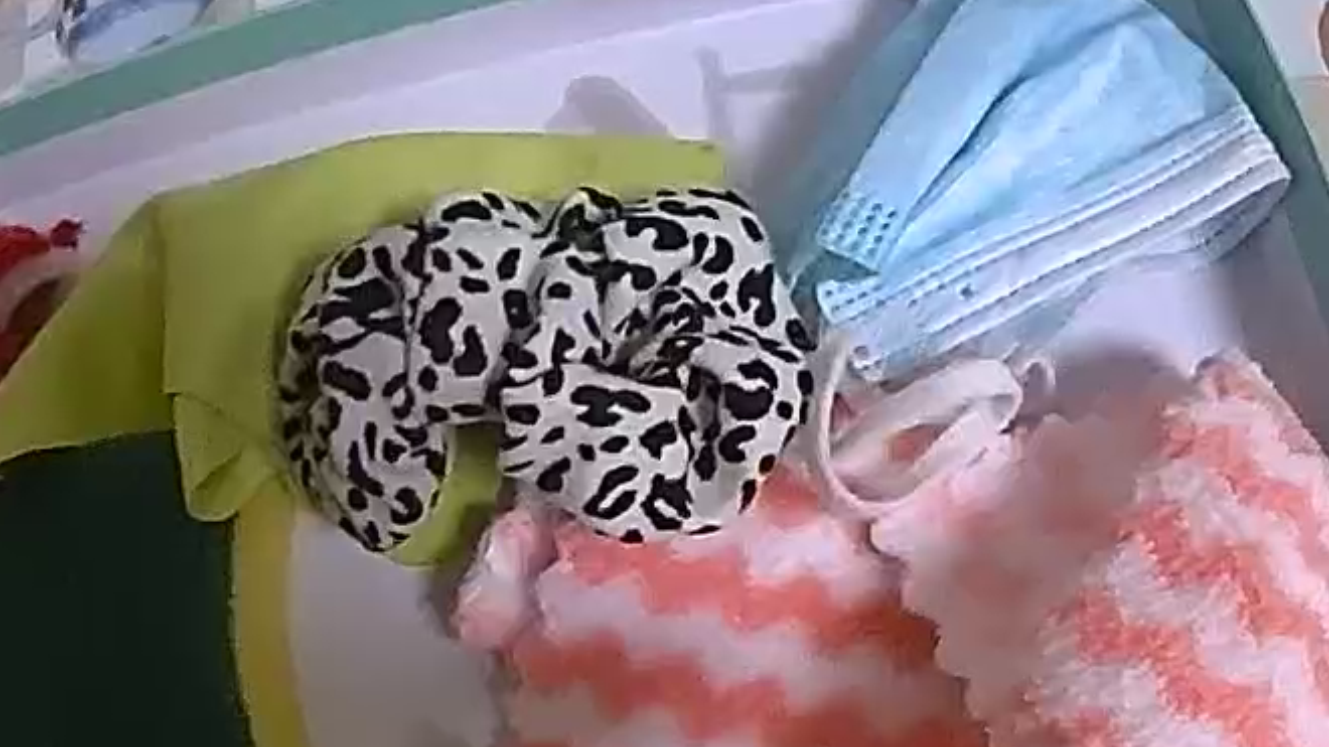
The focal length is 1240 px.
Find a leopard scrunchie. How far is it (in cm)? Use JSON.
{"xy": [550, 369], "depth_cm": 16.8}
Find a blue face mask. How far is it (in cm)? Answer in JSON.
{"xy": [1031, 166], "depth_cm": 18.5}
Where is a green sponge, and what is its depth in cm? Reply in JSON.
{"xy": [85, 669], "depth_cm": 18.7}
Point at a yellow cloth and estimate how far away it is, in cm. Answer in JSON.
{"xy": [220, 288], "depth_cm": 20.5}
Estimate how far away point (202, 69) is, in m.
0.236
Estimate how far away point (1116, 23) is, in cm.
19.3
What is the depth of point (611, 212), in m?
0.196
